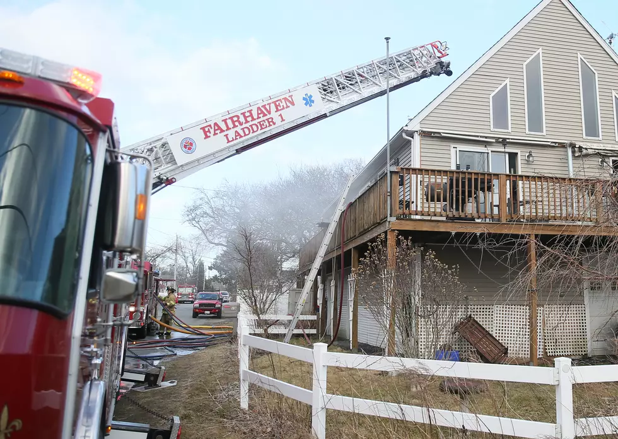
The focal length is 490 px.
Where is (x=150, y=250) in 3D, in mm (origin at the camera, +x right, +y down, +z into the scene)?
(-20990, 4048, 65000)

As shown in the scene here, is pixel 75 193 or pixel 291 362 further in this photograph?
pixel 291 362

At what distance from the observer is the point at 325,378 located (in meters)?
4.90

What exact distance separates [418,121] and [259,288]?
683cm

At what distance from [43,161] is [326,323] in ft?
49.4

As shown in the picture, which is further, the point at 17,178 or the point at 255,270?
the point at 255,270

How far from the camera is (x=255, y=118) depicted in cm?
1252

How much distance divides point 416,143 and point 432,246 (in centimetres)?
274

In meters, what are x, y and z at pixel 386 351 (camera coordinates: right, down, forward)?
(1.49, 2.53, 9.41)

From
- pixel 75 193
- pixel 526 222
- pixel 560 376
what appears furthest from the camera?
pixel 526 222

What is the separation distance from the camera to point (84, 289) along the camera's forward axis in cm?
264

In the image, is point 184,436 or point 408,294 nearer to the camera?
point 184,436

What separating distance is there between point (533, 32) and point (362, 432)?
13042mm

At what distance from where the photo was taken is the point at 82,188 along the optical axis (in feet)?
8.83

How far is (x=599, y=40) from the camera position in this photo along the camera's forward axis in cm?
1413

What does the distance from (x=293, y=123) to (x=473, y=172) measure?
17.0ft

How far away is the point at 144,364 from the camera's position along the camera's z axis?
35.6 ft

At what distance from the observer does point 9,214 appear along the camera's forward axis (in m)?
2.39

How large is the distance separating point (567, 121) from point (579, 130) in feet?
1.43

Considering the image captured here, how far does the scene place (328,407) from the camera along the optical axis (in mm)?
4758

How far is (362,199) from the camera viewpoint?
1224cm

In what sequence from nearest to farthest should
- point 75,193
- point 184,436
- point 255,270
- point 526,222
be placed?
point 75,193 < point 184,436 < point 526,222 < point 255,270

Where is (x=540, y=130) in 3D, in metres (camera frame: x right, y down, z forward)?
(6.34, -2.44, 13.45)
